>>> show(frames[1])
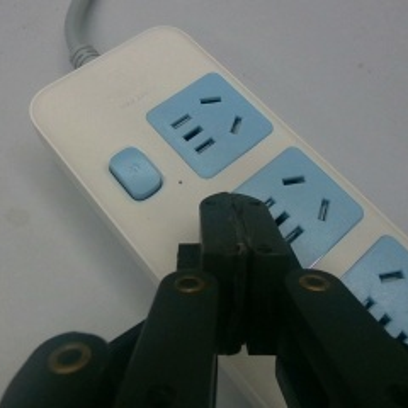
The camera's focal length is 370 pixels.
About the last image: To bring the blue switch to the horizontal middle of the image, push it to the right.
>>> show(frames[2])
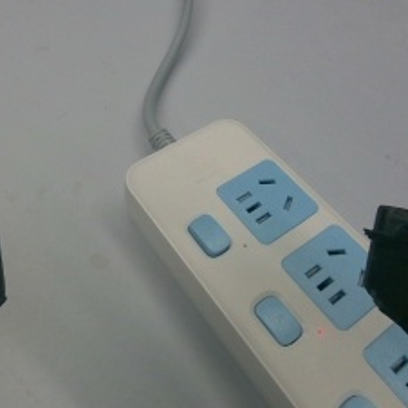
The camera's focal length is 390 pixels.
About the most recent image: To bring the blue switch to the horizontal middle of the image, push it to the left.
